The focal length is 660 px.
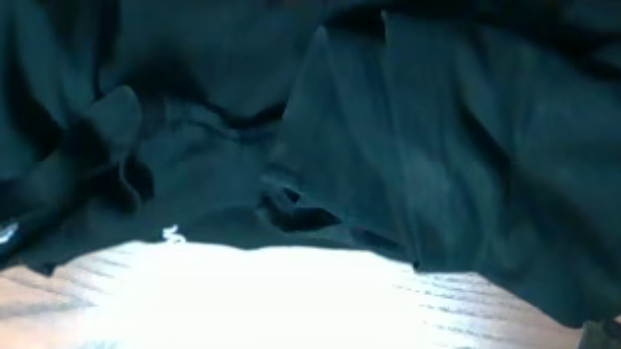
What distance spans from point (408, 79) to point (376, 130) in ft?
0.091

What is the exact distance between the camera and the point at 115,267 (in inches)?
15.33

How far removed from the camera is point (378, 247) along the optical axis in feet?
1.132

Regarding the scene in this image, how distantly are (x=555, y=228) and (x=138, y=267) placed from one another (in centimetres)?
22.9

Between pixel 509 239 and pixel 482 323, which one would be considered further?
pixel 482 323

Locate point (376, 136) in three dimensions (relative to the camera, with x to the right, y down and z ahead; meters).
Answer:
(0.030, -0.018, 0.312)

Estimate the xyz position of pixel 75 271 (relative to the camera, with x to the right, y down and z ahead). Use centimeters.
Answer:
(-14.5, 6.0, 39.5)

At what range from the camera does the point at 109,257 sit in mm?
388

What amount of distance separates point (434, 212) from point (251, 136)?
10.1cm

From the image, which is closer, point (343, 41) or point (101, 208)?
point (343, 41)

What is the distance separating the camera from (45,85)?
0.337 meters

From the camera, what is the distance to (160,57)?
341 mm

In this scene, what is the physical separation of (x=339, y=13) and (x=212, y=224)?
0.135 metres

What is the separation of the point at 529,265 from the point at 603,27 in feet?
0.369

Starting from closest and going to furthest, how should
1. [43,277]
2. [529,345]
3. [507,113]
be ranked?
[507,113]
[529,345]
[43,277]

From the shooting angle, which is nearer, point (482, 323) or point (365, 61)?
point (365, 61)

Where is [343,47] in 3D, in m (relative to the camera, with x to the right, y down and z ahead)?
(0.015, -0.060, 0.307)

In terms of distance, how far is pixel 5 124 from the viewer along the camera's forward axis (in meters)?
0.330

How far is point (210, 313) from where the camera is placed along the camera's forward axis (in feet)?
1.264

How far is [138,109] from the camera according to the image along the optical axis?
33.3 centimetres

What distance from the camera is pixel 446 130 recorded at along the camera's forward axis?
304mm

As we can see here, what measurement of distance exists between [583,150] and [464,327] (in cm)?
11.7

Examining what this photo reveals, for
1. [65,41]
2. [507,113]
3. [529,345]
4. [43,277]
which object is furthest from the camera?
[43,277]
